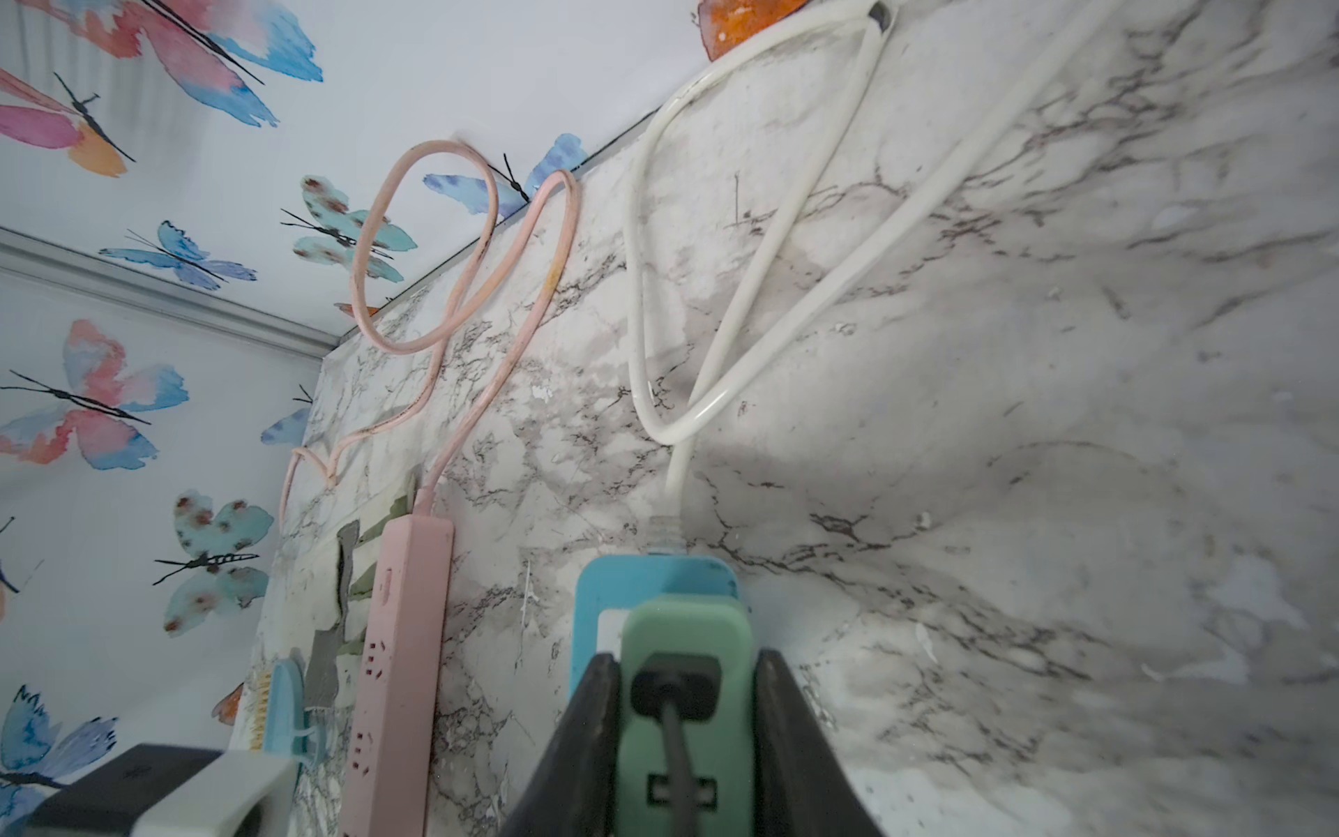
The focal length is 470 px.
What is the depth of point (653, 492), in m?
0.20
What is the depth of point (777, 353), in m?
0.17
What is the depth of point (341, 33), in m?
0.26
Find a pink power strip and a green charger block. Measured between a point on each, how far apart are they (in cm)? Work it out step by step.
Pink power strip: at (383, 809), depth ≈ 23.3 cm
Green charger block: at (676, 623), depth ≈ 8.2 cm
Difference in the image plane ≈ 20.8 cm
Depth difference = 23.3 − 8.2 = 15.1 cm
Straight-line distance = √(difference in the image plane² + depth difference²) = √(20.8² + 15.1²) = 25.7 cm
